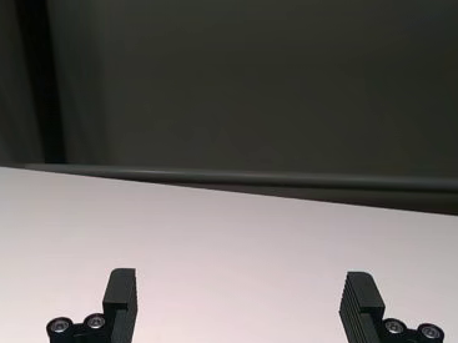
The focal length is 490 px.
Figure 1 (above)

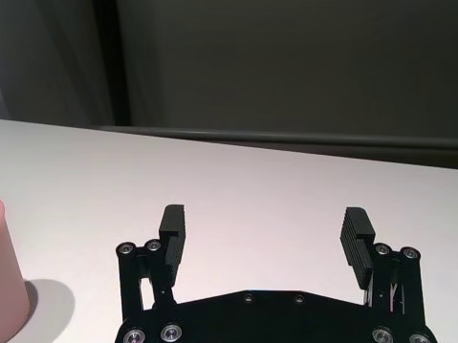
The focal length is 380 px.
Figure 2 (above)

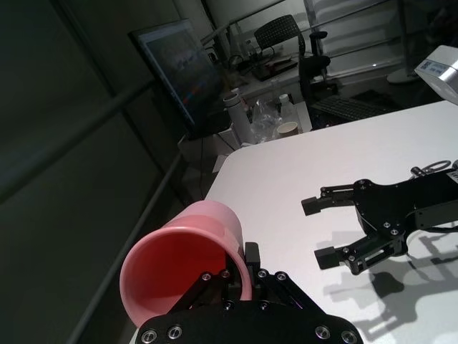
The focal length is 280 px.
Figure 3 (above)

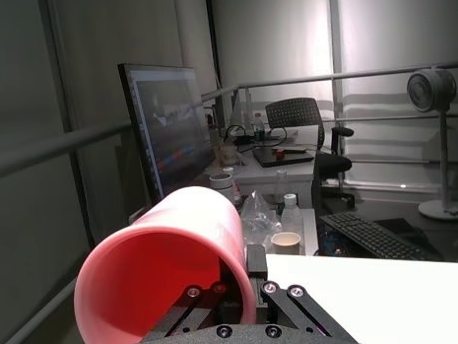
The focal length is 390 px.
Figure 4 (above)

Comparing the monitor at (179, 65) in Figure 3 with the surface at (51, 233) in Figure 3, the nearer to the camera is the surface at (51, 233) in Figure 3.
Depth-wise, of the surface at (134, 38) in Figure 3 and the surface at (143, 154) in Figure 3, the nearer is the surface at (134, 38) in Figure 3.
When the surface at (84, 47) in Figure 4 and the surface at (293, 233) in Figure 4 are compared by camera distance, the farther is the surface at (84, 47) in Figure 4.
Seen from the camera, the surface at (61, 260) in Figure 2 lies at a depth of 12.2 inches.
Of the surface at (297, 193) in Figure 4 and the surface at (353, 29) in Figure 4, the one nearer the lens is the surface at (297, 193) in Figure 4.
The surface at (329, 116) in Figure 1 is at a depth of 36.0 inches.
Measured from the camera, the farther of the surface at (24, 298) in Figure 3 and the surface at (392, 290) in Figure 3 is the surface at (24, 298) in Figure 3.
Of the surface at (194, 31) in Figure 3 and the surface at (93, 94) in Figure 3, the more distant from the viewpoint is the surface at (194, 31) in Figure 3.
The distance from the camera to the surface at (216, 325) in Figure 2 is 4.4 inches.
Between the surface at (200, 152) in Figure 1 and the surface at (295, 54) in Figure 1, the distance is 10.0 inches.
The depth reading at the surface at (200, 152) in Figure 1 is 38.0 inches.
